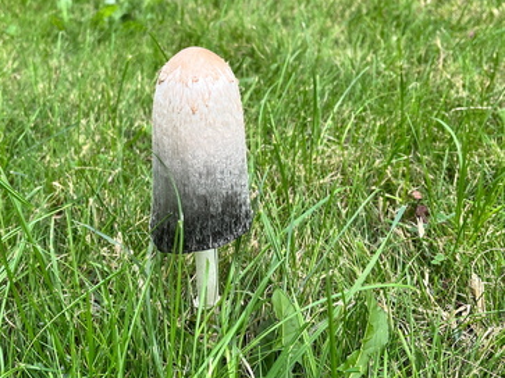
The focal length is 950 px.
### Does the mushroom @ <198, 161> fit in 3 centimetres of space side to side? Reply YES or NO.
NO

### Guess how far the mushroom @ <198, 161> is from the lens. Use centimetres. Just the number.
47.9

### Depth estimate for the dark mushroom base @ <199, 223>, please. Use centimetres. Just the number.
49.2

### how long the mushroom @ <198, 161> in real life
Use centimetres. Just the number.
13.1

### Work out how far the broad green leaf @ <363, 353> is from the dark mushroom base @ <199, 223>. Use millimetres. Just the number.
107

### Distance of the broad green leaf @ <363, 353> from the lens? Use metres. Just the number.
0.485

